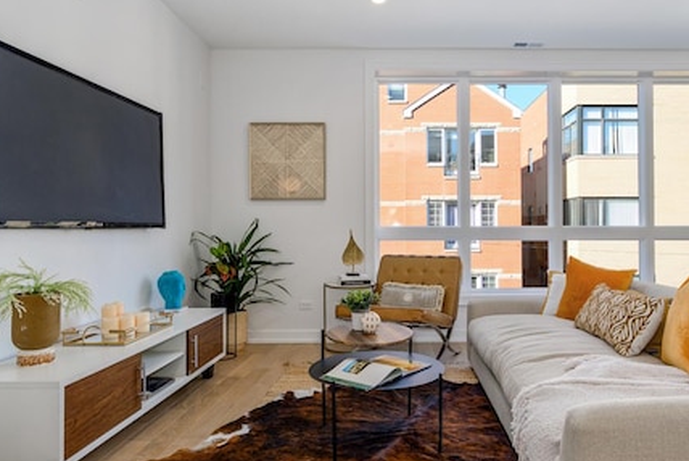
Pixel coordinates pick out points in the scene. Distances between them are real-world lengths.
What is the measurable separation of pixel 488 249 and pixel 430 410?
7.64 ft

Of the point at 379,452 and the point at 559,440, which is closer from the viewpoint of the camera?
the point at 559,440

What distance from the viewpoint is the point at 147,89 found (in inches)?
144

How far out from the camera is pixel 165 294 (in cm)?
358

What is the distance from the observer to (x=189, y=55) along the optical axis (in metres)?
4.36

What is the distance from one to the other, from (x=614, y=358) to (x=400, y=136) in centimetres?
319

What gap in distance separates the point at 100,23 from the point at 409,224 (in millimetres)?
2975

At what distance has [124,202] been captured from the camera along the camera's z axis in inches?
127

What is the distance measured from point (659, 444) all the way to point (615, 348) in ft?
4.09

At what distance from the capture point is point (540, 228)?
4.81 metres

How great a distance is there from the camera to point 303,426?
273 cm

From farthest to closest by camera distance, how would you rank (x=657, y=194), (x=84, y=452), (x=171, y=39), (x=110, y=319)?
(x=657, y=194)
(x=171, y=39)
(x=110, y=319)
(x=84, y=452)

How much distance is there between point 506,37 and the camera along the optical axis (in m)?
4.34

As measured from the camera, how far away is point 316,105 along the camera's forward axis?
4778 millimetres

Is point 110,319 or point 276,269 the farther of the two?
point 276,269

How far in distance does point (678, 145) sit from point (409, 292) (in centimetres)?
311

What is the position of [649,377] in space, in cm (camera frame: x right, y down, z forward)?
(120, 58, 193)

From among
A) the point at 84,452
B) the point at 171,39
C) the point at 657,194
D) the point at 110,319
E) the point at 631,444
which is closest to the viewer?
the point at 631,444

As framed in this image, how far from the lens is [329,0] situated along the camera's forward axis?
3706mm

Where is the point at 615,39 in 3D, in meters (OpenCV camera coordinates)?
(2.40, -1.69, 4.31)

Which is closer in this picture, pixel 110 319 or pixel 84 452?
pixel 84 452

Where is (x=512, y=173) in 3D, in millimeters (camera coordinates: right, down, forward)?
(1660, -562, 4884)

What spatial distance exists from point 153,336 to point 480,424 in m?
1.79
